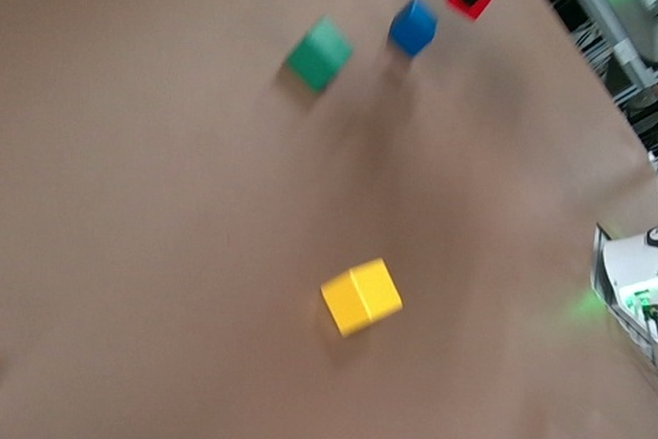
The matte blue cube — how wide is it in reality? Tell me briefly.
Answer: Side to side, the width of the matte blue cube is about 67 millimetres.
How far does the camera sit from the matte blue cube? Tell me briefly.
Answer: In this image, the depth of the matte blue cube is roughly 771 millimetres.
